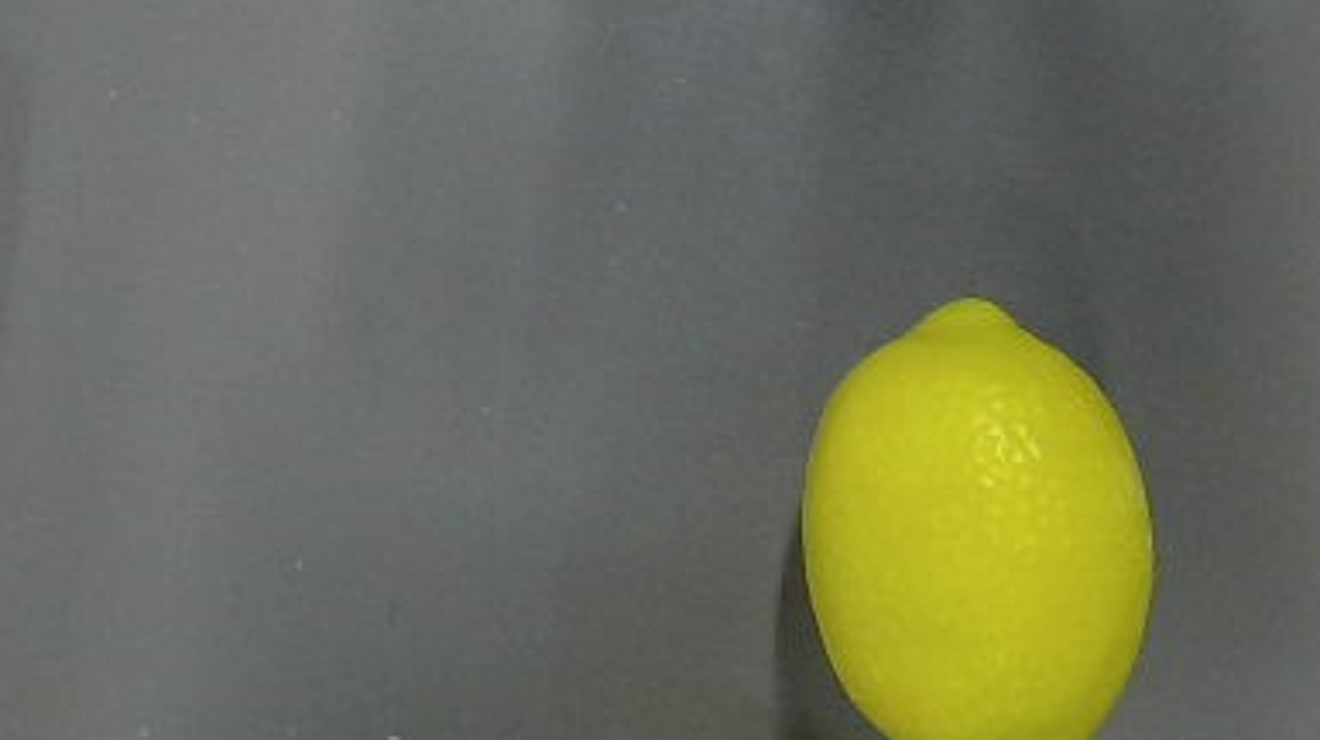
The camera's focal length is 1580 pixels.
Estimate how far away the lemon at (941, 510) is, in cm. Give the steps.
True size ≈ 7.2 cm
Opposite edges: (831, 401), (1120, 689)
Size in pixels = √((1120 - 831)² + (689 - 401)²) = 408 px
Depth = focal length · true size / size in pixels = 1580 · 7.2 / 408 = 27.9 cm
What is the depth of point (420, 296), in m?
0.360
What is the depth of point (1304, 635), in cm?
33.0
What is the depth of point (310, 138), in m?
0.369
